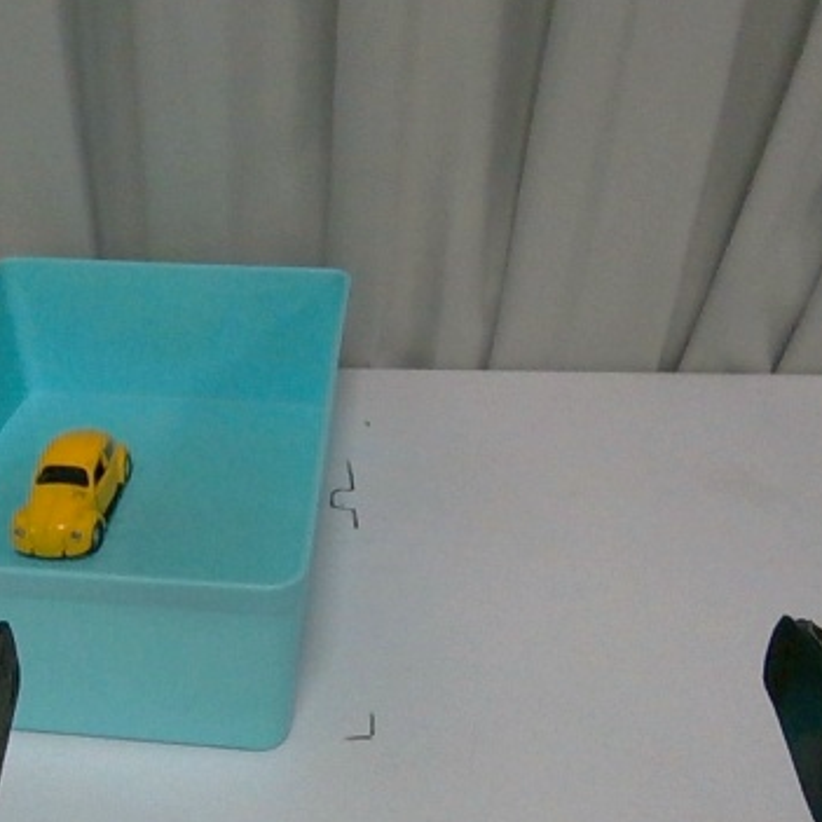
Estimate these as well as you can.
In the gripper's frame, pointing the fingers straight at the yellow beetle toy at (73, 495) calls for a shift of 12.4 cm to the left and 20.5 cm down.
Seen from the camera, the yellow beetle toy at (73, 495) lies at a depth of 49.0 cm.
